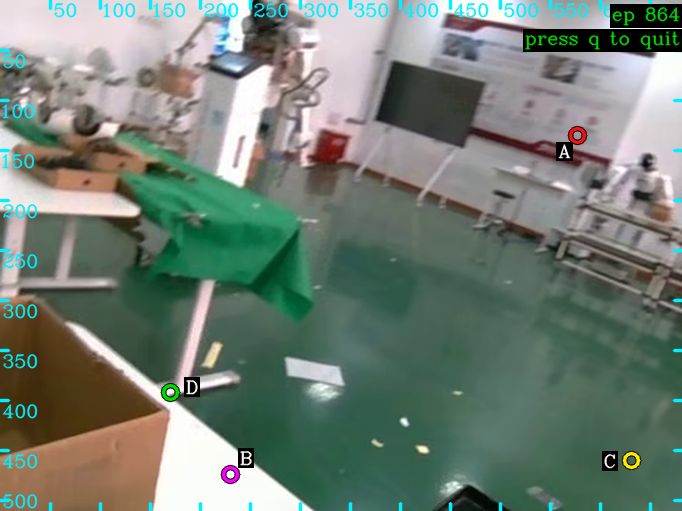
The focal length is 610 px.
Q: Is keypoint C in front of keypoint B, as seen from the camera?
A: Nope
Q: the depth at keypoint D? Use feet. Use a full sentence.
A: The depth of keypoint D is 6.8 feet.
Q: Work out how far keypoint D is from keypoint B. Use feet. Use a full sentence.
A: From keypoint D to keypoint B it is 4.9 feet.
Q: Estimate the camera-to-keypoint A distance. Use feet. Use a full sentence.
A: Relative to the camera, keypoint A sits at a depth of 21.9 feet.
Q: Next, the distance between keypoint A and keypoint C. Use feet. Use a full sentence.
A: Measured point to point, keypoint A and keypoint C are 15.4 feet apart.
